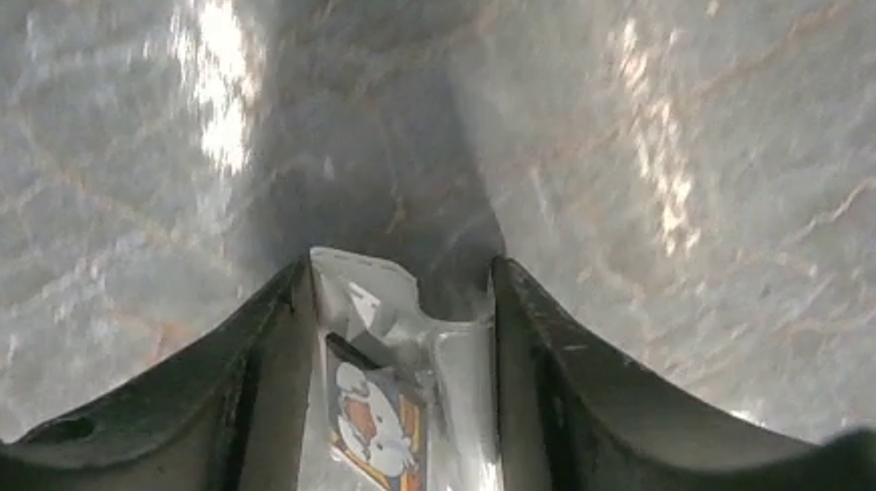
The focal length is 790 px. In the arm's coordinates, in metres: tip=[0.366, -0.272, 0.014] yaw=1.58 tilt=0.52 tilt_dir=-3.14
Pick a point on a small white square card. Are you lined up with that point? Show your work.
Small white square card: pixel (409, 421)
Going straight down, the gripper lands at: (398, 282)
Offset right in the picture ≈ 0.002 m
Offset up in the picture ≈ -0.015 m
Picture right, in the arm's axes = (cos(yaw), sin(yaw)) = (cos(1.58), sin(1.58)) = (-0.009, 1.000)
Picture up, in the arm's axes = (-sin(yaw), cos(yaw)) = (-1.000, -0.009)
Move = offset right · picture right + offset up · picture up = 0.002 · (-0.009, 1.000) + (-0.015) · (-1.000, -0.009) = (0.015, 0.002) m
New position = tip + move = (0.366, -0.272) + (0.015, 0.002) = (0.381, -0.270) m
Length of the move = √(0.015² + 0.002²) = 0.015 m
Lined up (within 0.02 m)? 0.015 < 0.02, so yes
